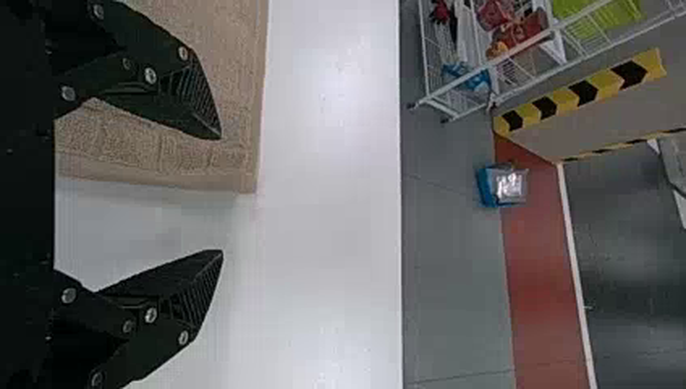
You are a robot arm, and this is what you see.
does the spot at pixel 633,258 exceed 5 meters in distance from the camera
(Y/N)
N
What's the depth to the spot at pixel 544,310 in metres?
2.05 meters
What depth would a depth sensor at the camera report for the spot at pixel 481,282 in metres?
1.72 meters
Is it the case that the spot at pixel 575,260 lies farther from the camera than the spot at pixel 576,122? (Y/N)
Y
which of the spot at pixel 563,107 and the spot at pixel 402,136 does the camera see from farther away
the spot at pixel 563,107
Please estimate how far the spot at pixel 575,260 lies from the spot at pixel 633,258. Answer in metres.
1.33 meters
